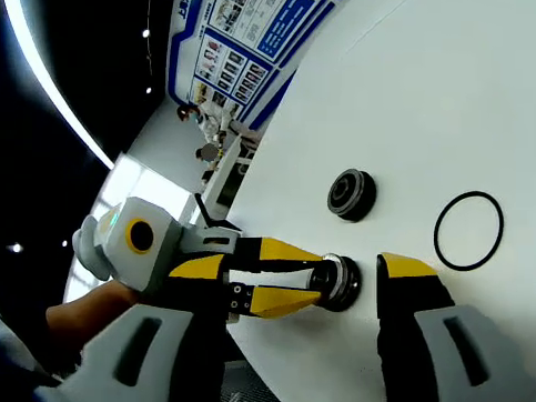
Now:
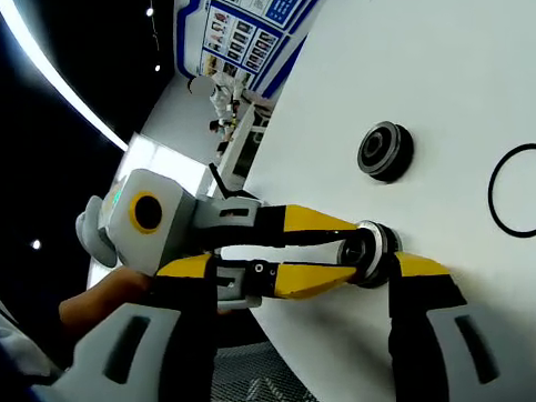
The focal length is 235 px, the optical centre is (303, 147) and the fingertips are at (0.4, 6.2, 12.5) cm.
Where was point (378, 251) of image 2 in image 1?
[339, 279]
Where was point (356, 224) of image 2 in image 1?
[322, 256]
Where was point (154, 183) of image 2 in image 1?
[148, 211]
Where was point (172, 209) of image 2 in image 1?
[162, 234]
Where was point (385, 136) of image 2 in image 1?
[351, 181]
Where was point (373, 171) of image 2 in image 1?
[339, 212]
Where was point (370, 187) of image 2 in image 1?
[337, 224]
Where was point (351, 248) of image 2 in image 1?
[317, 276]
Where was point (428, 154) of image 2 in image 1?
[388, 198]
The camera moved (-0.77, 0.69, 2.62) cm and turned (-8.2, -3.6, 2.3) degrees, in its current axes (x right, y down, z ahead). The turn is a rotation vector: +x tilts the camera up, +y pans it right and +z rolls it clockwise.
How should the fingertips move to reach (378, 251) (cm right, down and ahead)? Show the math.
In image 1: (339, 279)
Lens distortion: too large to triangulate
Depth by eye ≈ 11.7 cm
Right of the camera ≈ 4.2 cm
Down from the camera ≈ 5.8 cm
Offset = (right, down, depth) - fingertips = (4.2, 5.8, 11.7) - (0.4, 6.2, 12.5) = (3.8, -0.4, -0.8) cm
Between the fingers? maybe
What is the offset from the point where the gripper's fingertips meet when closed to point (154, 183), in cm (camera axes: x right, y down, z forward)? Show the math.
In image 1: (148, 211)
Lens distortion: too large to triangulate
Depth by eye ≈ 13.6 cm
Right of the camera ≈ -10.1 cm
Down from the camera ≈ 2.5 cm
Offset = (right, down, depth) - fingertips = (-10.1, 2.5, 13.6) - (0.4, 6.2, 12.5) = (-10.5, -3.7, 1.1) cm
Between the fingers? no
